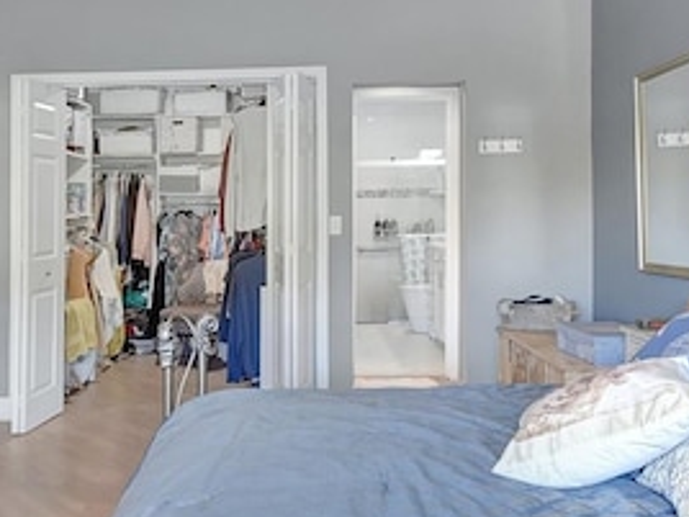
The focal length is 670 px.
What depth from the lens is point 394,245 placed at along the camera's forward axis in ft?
24.0

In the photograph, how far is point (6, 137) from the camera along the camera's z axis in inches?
143

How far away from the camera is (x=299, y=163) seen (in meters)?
3.55

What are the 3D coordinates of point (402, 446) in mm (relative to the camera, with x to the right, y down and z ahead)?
(125, 416, 1547)

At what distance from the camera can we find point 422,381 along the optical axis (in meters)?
4.66

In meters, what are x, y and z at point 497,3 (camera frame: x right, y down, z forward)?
(0.81, -1.38, 3.54)

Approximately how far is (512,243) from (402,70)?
1.11 meters

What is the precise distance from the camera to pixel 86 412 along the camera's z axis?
156 inches

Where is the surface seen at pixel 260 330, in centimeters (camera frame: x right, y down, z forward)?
(-53, 43, 415)

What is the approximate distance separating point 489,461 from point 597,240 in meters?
2.39

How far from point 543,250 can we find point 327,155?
4.15ft

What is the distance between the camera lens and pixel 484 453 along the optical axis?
1.52m

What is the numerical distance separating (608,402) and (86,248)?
4.21 meters

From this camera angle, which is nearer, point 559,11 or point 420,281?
point 559,11

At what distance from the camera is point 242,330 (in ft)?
14.4

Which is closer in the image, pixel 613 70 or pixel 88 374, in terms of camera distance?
pixel 613 70

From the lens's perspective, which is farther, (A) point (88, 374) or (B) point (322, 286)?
(A) point (88, 374)

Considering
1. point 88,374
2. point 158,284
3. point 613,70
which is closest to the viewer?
point 613,70

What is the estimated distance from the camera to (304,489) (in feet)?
4.19

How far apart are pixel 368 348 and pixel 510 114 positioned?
2927 millimetres

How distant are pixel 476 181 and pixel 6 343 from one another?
2775mm

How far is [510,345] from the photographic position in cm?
324

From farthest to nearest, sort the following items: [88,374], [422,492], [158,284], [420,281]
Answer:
1. [420,281]
2. [158,284]
3. [88,374]
4. [422,492]
